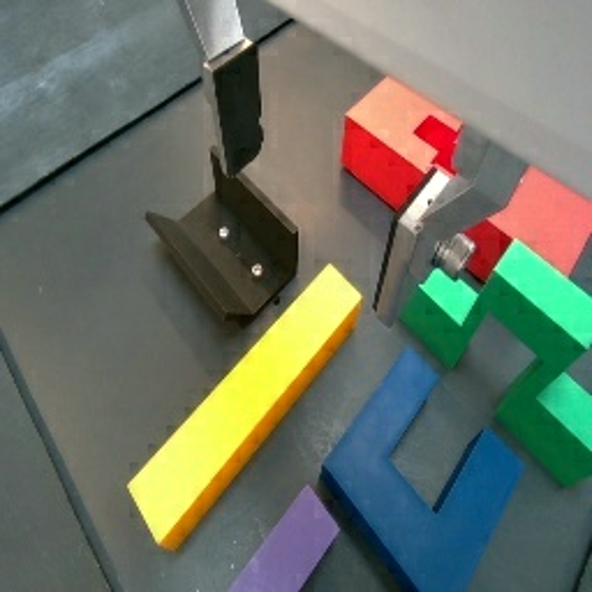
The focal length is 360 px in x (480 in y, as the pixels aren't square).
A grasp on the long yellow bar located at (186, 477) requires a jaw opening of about 1.9 inches.
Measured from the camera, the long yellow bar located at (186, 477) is 9.4 inches away.
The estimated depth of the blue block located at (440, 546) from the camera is 8.9 inches.
